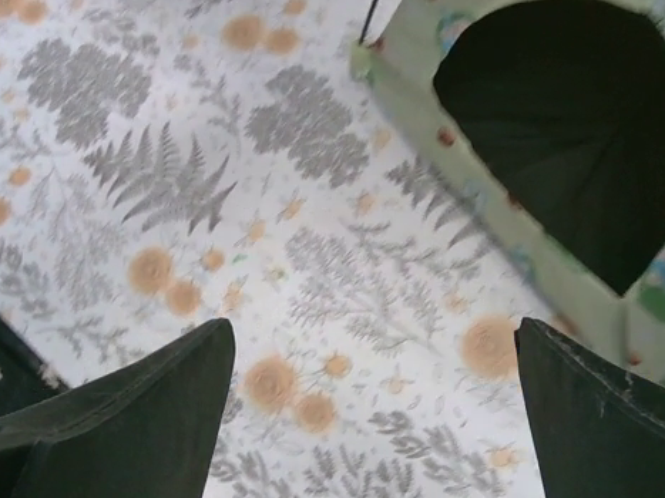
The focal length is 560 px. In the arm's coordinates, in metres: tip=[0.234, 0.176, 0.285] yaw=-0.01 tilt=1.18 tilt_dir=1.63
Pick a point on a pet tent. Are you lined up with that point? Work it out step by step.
Pet tent: pixel (615, 78)
Going straight down, the gripper lands at: (446, 396)
Gap right in the picture ≈ 0.147 m
Gap up in the picture ≈ 0.248 m
Picture right, in the arm's axes = (cos(yaw), sin(yaw)) = (cos(-0.01), sin(-0.01)) = (1.000, -0.010)
Picture up, in the arm's axes = (-sin(yaw), cos(yaw)) = (0.010, 1.000)
Move = gap right × picture right + gap up × picture up = 0.147 × (1.000, -0.010) + 0.248 × (0.010, 1.000) = (0.149, 0.247) m
Target = tip + move = (0.234, 0.176) + (0.149, 0.247) = (0.383, 0.423) m
Distance to move = √(0.149² + 0.247²) = 0.288 m
Lined up (within 0.02 m)? 0.288 ≥ 0.02, so no
